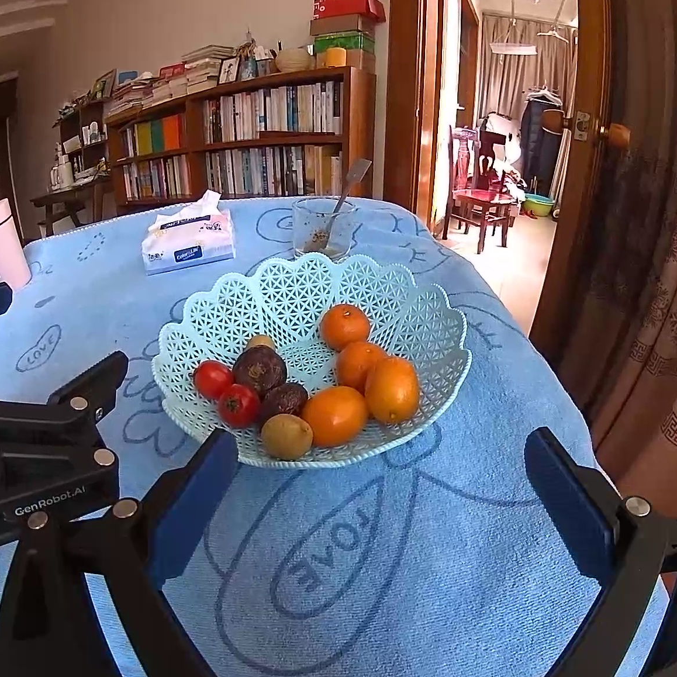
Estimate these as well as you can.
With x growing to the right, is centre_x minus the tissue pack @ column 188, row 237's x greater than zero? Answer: yes
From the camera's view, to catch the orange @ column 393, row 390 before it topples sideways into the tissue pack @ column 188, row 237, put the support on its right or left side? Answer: left
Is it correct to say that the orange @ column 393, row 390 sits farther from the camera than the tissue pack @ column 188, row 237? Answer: no
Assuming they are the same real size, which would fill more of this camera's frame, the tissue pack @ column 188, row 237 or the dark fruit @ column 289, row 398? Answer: the dark fruit
